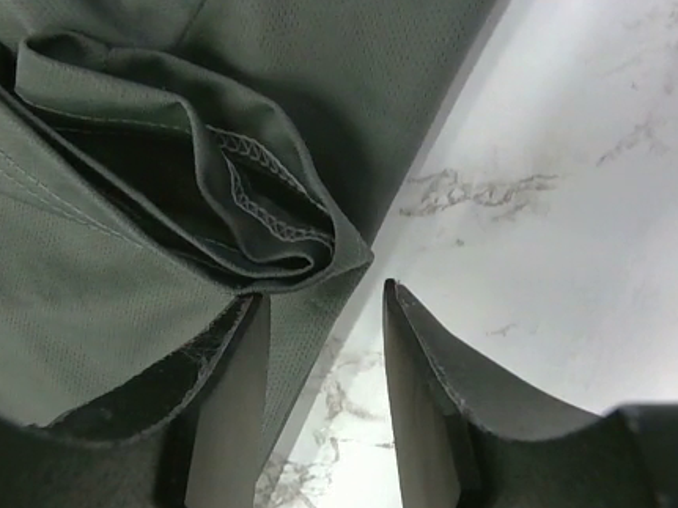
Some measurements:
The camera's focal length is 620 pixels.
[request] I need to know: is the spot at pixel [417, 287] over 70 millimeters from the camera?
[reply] Yes.
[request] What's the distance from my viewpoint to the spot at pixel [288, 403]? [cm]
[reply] 18.8 centimeters.
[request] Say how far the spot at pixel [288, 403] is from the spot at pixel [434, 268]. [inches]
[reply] 2.4 inches.
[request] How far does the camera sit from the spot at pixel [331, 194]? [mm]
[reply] 161 millimeters.
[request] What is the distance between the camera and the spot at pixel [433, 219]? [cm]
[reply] 16.6 centimeters.
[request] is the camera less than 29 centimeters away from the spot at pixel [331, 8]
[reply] Yes.
